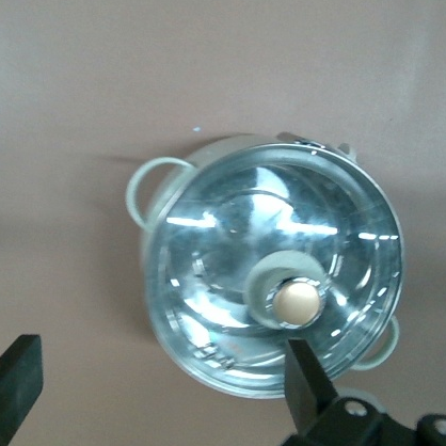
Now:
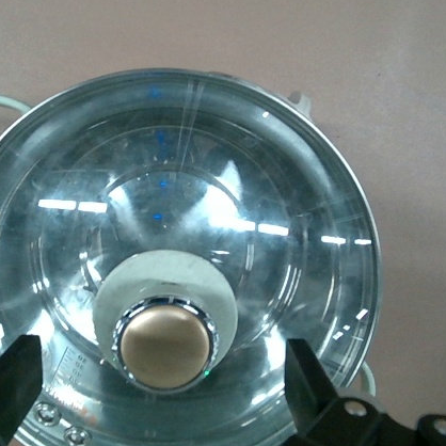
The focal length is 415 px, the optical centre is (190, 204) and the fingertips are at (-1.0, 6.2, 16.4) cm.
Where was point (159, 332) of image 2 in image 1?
[296, 296]
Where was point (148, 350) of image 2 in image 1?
[291, 306]
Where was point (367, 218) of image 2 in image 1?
[393, 221]
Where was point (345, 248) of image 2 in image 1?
[377, 239]
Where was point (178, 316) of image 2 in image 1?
[305, 287]
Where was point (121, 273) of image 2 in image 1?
[263, 265]
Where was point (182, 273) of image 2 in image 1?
[297, 263]
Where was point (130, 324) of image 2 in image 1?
[279, 293]
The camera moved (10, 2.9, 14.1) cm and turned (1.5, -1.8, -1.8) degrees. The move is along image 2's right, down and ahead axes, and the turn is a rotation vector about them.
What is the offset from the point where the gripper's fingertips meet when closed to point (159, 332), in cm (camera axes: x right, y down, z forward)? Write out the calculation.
In image 1: (296, 296)
Lens distortion: small
Without the rotation = (296, 296) rotated by (-1.5, 1.8, 1.8) degrees = (308, 312)
Parallax in x = 308 - 159 = 149 px
Pixels from centre = 308 - 190 = 118 px
Depth = (focal length · move right - pixels from centre · move ahead) / parallax = (415 · 10 - 118 · 14.1) / 149 = (4150 - 1663.8) / 149 = 2486.2 / 149 = 16.7 cm
Right of the camera = (x - centre x) · depth / focal length = (159 - 190) · 16.7 / 415 = -1.2 cm
Down from the camera = (y - centre y) · depth / focal length = (332 - 204) · 16.7 / 415 = 5.2 cm
From the fingertips = (right, down, depth) - fingertips = (-1.2, 5.2, 16.7) - (-1.0, 6.2, 16.4) = (-0.2, -1.0, 0.3) cm
Would the fingertips close on that exact spot? maybe
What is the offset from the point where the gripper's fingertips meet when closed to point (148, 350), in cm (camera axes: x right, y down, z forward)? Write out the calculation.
In image 1: (291, 306)
Lens distortion: small
Without the rotation = (291, 306) rotated by (-1.5, 1.8, 1.8) degrees = (302, 322)
Parallax in x = 302 - 148 = 154 px
Pixels from centre = 302 - 190 = 112 px
Depth = (focal length · move right - pixels from centre · move ahead) / parallax = (415 · 10 - 112 · 14.1) / 154 = (4150 - 1579.2) / 154 = 2570.8 / 154 = 16.7 cm
Right of the camera = (x - centre x) · depth / focal length = (148 - 190) · 16.7 / 415 = -1.7 cm
Down from the camera = (y - centre y) · depth / focal length = (350 - 204) · 16.7 / 415 = 5.9 cm
From the fingertips = (right, down, depth) - fingertips = (-1.7, 5.9, 16.7) - (-1.0, 6.2, 16.4) = (-0.7, -0.3, 0.3) cm
Would the fingertips close on that exact spot? yes
